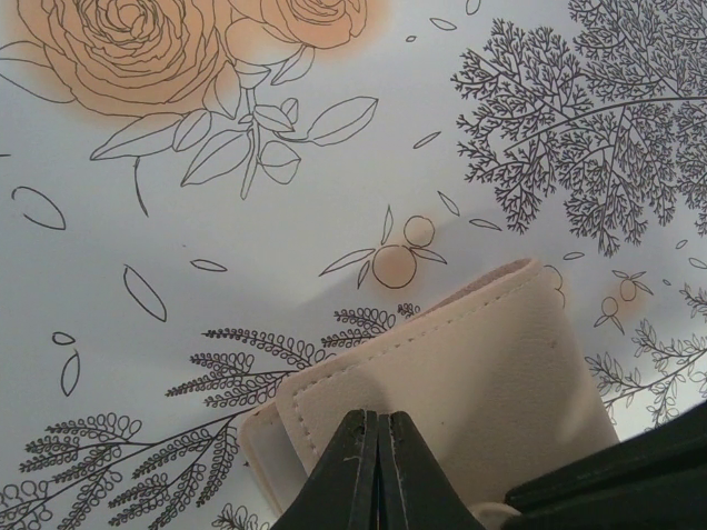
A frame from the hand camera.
Estimate depth: the surface at (338,177). Report lengths in centimeters. Leave out the unit.
Answer:
11.3
Between the surface at (46,188) and the surface at (405,178), which is at greater depth?
Answer:
surface at (405,178)
am i right that the surface at (270,488) is further from camera than the surface at (493,80)
Yes or no?
Answer:
No
How much distance lies between the surface at (338,177) and the surface at (517,462), point to point, in centimeters? Leave out the unit.
Answer:
7.5
